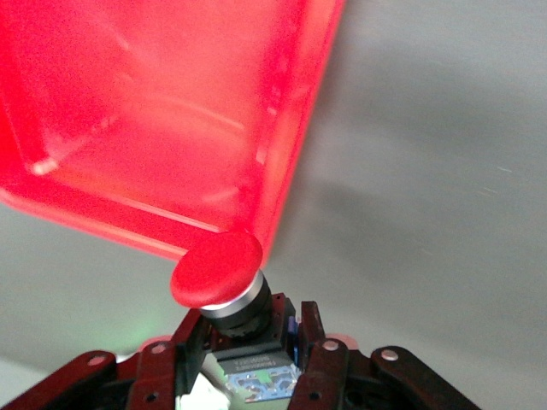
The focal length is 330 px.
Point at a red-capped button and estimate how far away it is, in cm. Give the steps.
Location: (217, 269)
Opposite edges: (173, 294), (261, 247)
Size in pixels = sqrt((261 - 173)^2 + (294 - 247)^2) = 100 px
Real size: about 3.7 cm
Distance = focal length * real size / size in pixels = 330 * 3.7 / 100 = 12.2 cm
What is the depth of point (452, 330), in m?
0.319
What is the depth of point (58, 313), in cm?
46.5
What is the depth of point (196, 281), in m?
0.120
